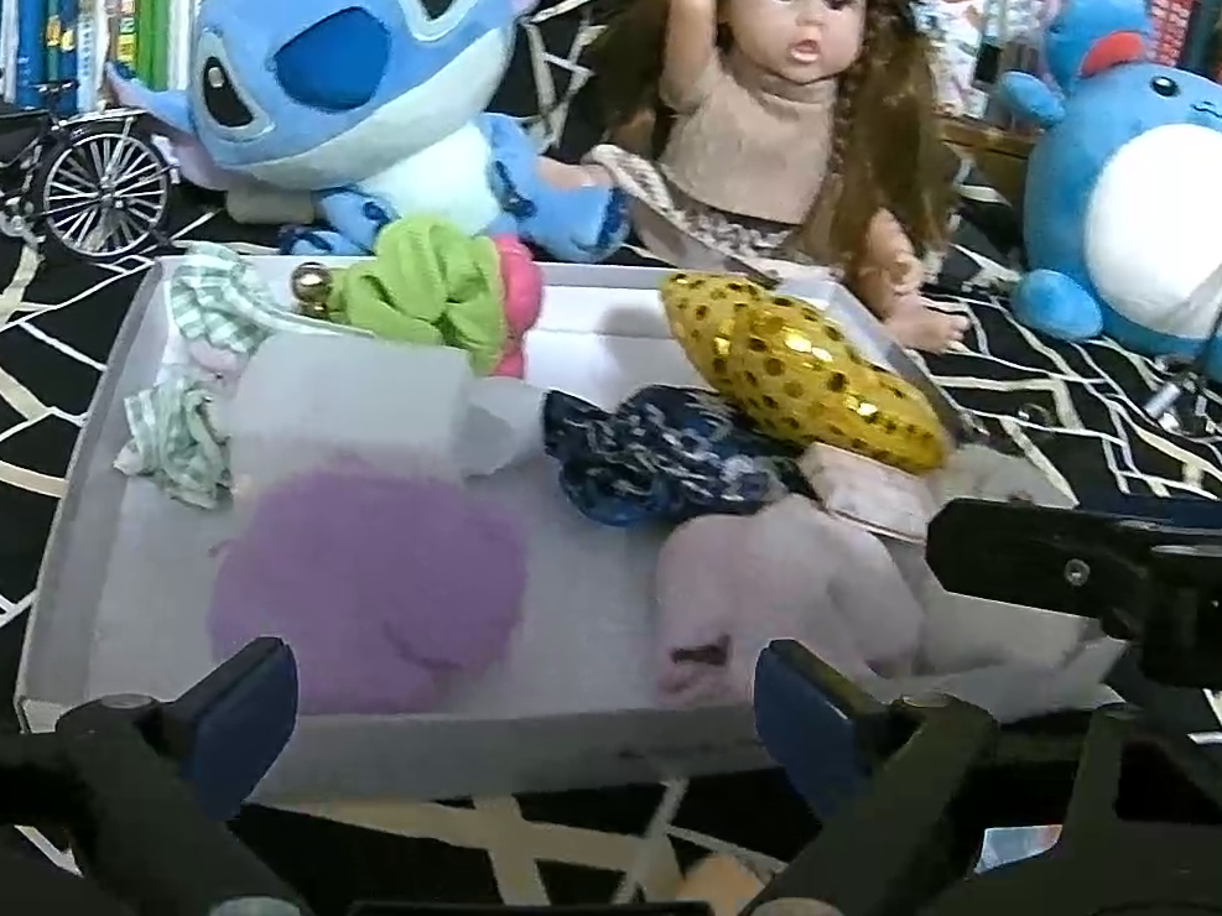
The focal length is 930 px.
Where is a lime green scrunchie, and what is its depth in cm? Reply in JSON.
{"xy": [430, 284], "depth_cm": 29.7}
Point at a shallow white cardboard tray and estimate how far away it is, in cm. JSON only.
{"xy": [107, 546], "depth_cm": 24.8}
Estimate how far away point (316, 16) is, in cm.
32.8
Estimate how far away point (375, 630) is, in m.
0.205
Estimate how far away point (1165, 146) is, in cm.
43.5
